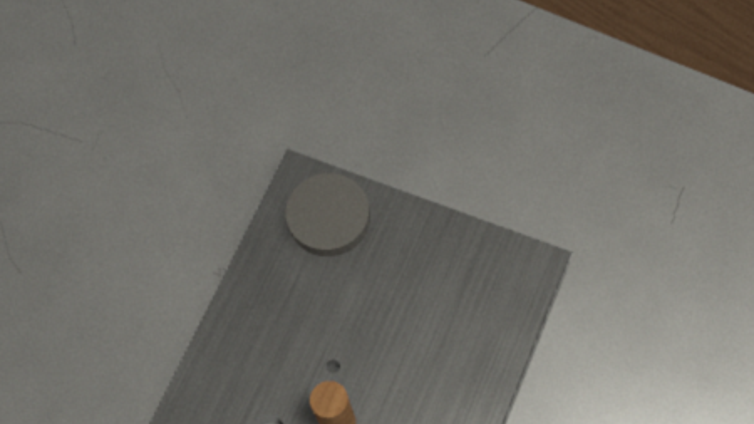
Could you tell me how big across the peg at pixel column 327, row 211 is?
approx. 2.8 centimetres
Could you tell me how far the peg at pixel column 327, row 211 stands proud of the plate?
approx. 0.6 centimetres
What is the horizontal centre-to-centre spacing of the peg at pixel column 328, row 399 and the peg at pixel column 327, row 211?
approx. 7.1 centimetres
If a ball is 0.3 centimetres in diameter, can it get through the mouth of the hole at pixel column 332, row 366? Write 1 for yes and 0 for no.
1
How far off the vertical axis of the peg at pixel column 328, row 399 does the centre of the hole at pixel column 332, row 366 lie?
approx. 1.9 centimetres
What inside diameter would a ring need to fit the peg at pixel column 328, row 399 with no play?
approx. 1.1 centimetres
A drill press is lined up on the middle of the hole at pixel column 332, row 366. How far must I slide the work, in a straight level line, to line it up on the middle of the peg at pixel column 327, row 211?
approx. 5.2 centimetres
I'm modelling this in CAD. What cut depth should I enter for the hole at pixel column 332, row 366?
approx. 0.8 centimetres
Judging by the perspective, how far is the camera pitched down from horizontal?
approx. 66°
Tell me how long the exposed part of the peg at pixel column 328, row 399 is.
approx. 2.9 centimetres
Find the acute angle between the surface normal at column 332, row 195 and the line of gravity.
approx. 0°
